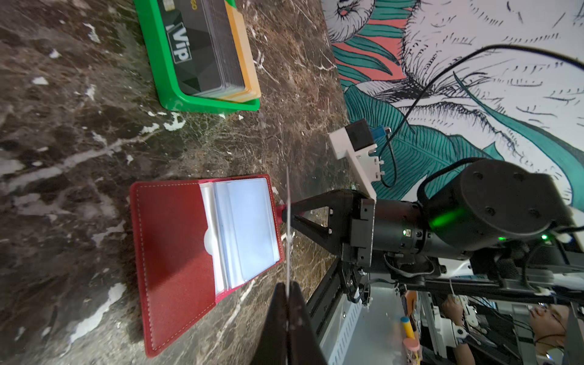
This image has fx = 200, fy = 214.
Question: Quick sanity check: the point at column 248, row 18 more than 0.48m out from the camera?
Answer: No.

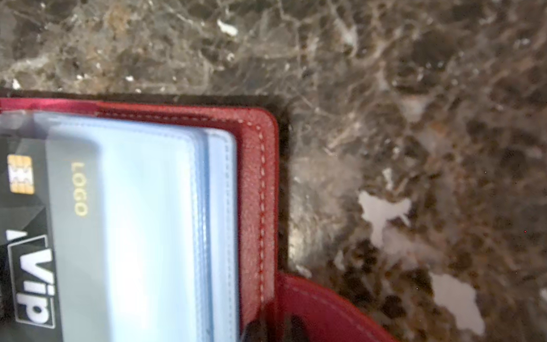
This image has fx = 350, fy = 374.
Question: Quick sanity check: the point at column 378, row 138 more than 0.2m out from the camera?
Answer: No.

